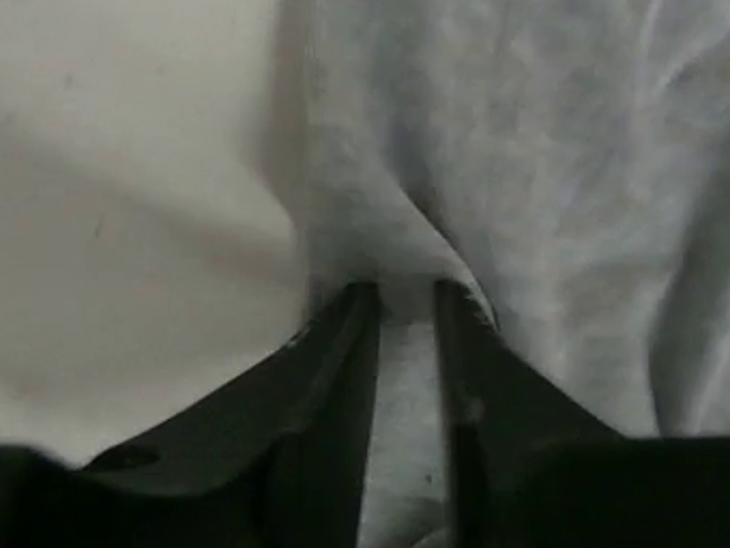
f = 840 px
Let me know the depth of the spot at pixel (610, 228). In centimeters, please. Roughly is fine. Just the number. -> 16
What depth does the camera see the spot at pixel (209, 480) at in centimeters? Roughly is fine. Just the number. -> 7
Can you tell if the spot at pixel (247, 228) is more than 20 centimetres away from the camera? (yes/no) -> No.
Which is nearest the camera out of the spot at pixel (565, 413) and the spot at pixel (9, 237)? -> spot at pixel (565, 413)
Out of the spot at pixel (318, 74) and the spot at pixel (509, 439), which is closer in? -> spot at pixel (509, 439)
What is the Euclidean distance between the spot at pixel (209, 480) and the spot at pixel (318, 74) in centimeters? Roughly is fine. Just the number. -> 9
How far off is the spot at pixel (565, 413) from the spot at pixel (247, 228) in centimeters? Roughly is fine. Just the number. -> 8
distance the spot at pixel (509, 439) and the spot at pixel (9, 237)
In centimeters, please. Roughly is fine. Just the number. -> 9
